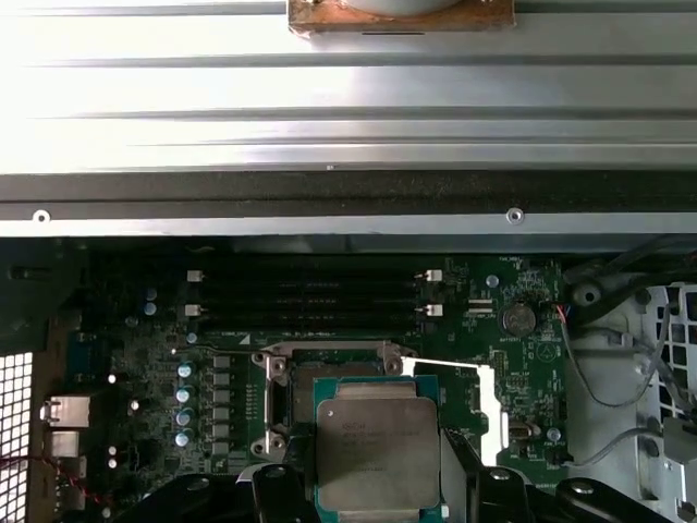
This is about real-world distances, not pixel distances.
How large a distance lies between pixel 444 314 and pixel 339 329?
67 millimetres

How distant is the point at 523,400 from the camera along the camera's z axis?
10.48 inches

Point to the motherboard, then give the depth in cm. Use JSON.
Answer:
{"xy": [143, 349], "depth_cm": 27.0}

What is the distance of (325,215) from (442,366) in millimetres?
175

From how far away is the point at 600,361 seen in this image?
284mm

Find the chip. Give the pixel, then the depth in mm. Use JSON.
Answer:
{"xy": [376, 451], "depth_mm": 150}

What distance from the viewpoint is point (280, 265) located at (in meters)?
0.273

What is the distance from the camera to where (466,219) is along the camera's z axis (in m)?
0.124

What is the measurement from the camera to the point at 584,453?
0.909 feet

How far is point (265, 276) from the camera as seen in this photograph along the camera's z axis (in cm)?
27.2

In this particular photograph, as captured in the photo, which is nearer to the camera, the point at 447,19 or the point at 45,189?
the point at 45,189

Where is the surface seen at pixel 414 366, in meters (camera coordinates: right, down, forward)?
(0.040, 0.059, 0.257)

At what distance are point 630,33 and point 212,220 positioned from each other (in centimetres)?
33.9

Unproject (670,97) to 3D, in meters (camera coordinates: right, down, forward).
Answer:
(0.230, -0.121, 0.303)

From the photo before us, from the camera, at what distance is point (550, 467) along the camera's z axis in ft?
0.860

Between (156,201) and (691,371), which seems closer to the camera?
(156,201)

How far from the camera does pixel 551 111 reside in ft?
0.997

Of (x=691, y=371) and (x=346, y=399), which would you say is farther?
(x=691, y=371)
